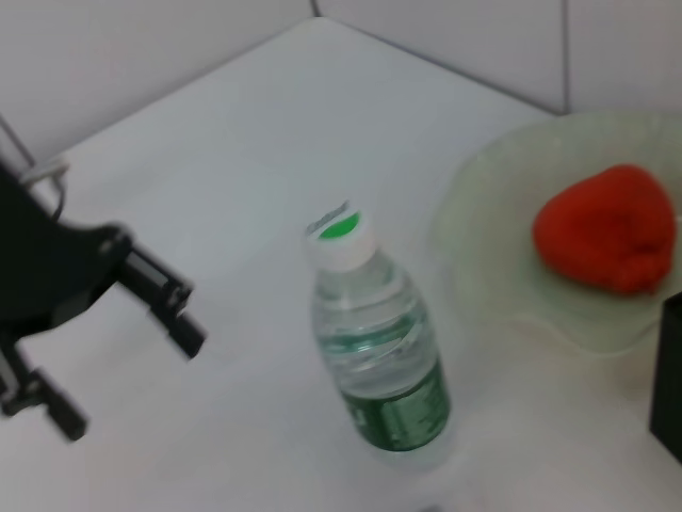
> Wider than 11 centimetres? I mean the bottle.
No.
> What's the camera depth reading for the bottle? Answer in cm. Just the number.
30.7
